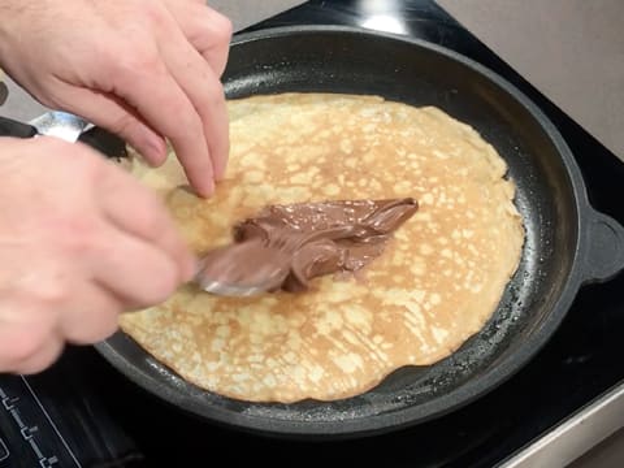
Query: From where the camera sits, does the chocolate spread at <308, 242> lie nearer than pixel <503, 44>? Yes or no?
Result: yes
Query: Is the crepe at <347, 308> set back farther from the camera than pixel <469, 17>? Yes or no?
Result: no
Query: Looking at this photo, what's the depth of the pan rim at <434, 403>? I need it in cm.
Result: roughly 67 cm
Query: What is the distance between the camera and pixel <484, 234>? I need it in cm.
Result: roughly 78 cm
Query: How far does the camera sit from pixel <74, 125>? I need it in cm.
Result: roughly 82 cm
